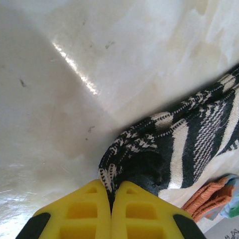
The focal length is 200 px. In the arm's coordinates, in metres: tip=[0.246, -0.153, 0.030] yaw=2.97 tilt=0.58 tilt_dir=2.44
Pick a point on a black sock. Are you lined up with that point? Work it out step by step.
Black sock: pixel (192, 140)
Where the gripper would land: (94, 164)
Error right in the picture ≈ 0.058 m
Error up in the picture ≈ 0.002 m
Picture right, in the arm's axes = (cos(yaw), sin(yaw)) = (cos(2.97), sin(2.97)) = (-0.985, 0.171)
Picture up, in the arm's axes = (-sin(yaw), cos(yaw)) = (-0.171, -0.985)
Move = error right × picture right + error up × picture up = 0.058 × (-0.985, 0.171) + 0.002 × (-0.171, -0.985) = (-0.057, 0.008) m
New position = tip + move = (0.246, -0.153) + (-0.057, 0.008) = (0.189, -0.145) m
Distance to move = √((-0.057)² + 0.008²) = 0.058 m
Lined up (within 0.02 m)? 0.058 ≥ 0.02, so no
